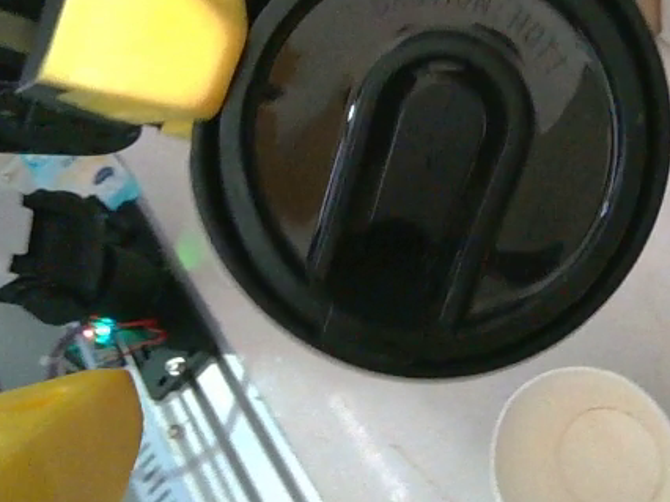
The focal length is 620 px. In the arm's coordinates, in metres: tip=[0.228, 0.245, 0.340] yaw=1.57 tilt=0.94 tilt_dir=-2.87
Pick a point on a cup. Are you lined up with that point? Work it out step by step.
Cup: at (585, 452)
Going straight down, the gripper lands at: (619, 446)
Offset right in the picture ≈ -0.021 m
Offset up in the picture ≈ -0.003 m
Picture right, in the arm's axes = (cos(yaw), sin(yaw)) = (cos(1.57), sin(1.57)) = (0.001, 1.000)
Picture up, in the arm's axes = (-sin(yaw), cos(yaw)) = (-1.000, 0.001)
Move = offset right · picture right + offset up · picture up = -0.021 · (0.001, 1.000) + (-0.003) · (-1.000, 0.001) = (0.003, -0.021) m
New position = tip + move = (0.228, 0.245) + (0.003, -0.021) = (0.231, 0.224) m
Distance to move = √(0.003² + (-0.021)²) = 0.021 m
Lined up (within 0.02 m)? 0.021 ≥ 0.02, so no
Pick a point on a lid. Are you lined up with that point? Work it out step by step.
Lid: at (433, 156)
Going straight down, the gripper lands at: (619, 446)
Offset right in the picture ≈ 0.004 m
Offset up in the picture ≈ 0.036 m
Picture right, in the arm's axes = (cos(yaw), sin(yaw)) = (cos(1.57), sin(1.57)) = (0.001, 1.000)
Picture up, in the arm's axes = (-sin(yaw), cos(yaw)) = (-1.000, 0.001)
Move = offset right · picture right + offset up · picture up = 0.004 · (0.001, 1.000) + 0.036 · (-1.000, 0.001) = (-0.036, 0.004) m
New position = tip + move = (0.228, 0.245) + (-0.036, 0.004) = (0.192, 0.249) m
Distance to move = √((-0.036)² + 0.004²) = 0.036 m
Lined up (within 0.02 m)? 0.036 ≥ 0.02, so no
